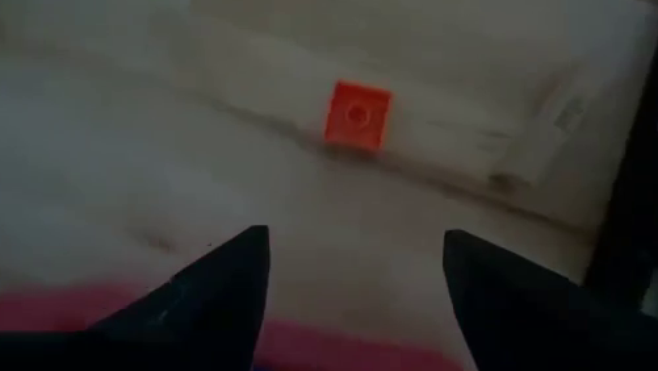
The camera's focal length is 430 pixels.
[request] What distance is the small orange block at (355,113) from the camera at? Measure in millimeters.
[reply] 227mm.
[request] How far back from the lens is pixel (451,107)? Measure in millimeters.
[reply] 245mm.
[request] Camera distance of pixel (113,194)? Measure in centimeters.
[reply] 24.8cm.
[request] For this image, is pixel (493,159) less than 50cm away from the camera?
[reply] Yes.
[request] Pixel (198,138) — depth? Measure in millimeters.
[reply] 248mm.
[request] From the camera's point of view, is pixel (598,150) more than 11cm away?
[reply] Yes.
